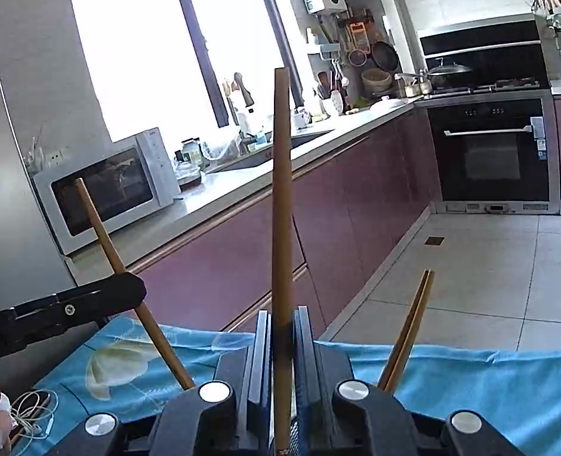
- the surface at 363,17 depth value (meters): 2.47
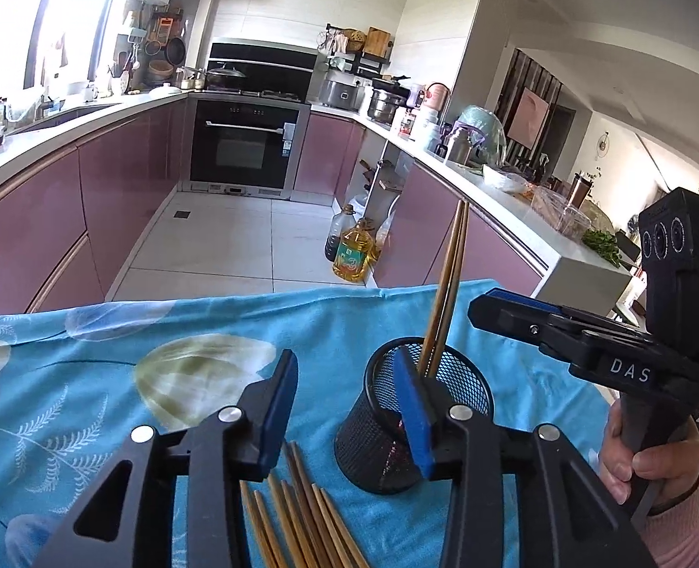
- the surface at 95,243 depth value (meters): 0.83
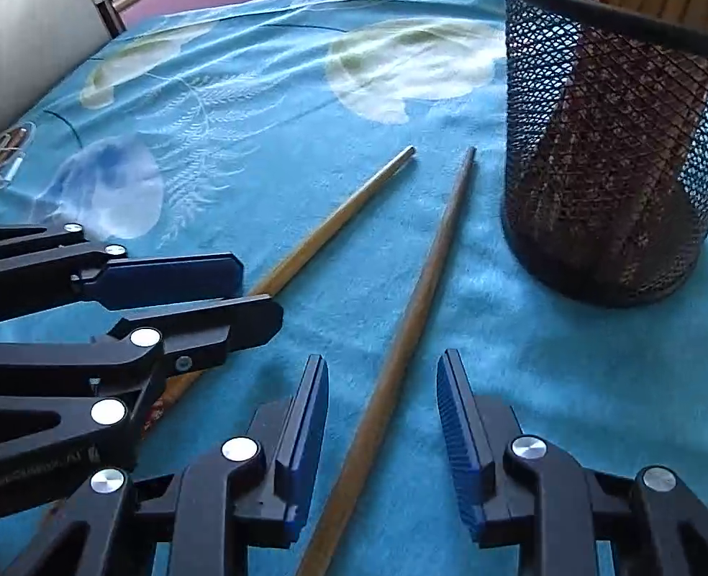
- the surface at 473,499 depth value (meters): 0.07
